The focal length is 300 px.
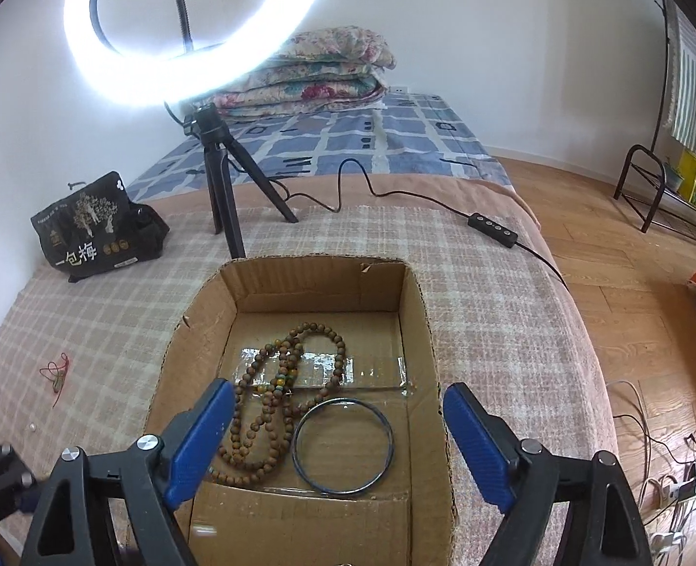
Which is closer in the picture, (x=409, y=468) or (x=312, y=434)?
(x=409, y=468)

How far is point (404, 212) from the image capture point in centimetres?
39.2

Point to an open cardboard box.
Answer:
[314, 267]

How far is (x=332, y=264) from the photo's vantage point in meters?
0.239

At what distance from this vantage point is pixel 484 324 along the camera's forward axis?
255mm

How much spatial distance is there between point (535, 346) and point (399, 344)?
13.0 centimetres

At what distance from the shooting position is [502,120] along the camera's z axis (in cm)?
125.0

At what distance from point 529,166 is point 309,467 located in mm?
1711

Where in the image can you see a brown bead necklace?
(275,399)

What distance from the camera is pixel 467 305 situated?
0.893ft

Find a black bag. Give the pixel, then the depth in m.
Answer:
(94,226), 0.313 m

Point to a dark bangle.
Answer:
(343, 446)

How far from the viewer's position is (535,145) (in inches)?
51.21

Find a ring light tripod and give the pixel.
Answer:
(226, 194)

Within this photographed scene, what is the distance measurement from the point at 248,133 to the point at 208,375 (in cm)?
84.3

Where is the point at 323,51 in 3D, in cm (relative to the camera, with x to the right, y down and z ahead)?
(-6.9, -73.9, 74.5)

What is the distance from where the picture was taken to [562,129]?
46.31 inches

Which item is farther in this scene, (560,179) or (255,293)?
(560,179)

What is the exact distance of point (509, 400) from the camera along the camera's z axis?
20.1 centimetres

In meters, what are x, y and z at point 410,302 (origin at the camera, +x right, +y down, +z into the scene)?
(0.047, 0.014, 0.222)

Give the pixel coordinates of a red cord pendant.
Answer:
(56,375)

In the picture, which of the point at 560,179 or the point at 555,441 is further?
the point at 560,179

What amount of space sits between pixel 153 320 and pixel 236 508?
0.226 meters
